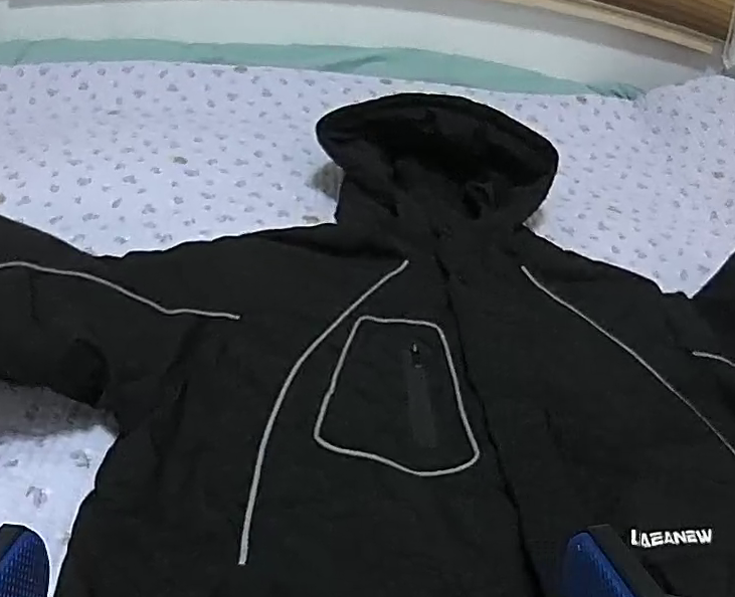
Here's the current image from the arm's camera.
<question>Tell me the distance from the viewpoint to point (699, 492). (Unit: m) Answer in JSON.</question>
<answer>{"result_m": 0.337}</answer>
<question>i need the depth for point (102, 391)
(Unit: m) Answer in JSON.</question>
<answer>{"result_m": 0.350}</answer>
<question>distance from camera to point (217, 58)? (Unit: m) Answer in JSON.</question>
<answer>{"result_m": 0.908}</answer>
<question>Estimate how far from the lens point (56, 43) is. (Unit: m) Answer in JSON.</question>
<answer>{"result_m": 0.872}</answer>
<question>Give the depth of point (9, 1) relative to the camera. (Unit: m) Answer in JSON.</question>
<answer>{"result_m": 0.823}</answer>
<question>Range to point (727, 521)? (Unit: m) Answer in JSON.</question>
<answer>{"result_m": 0.316}</answer>
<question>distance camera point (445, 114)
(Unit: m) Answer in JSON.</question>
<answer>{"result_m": 0.637}</answer>
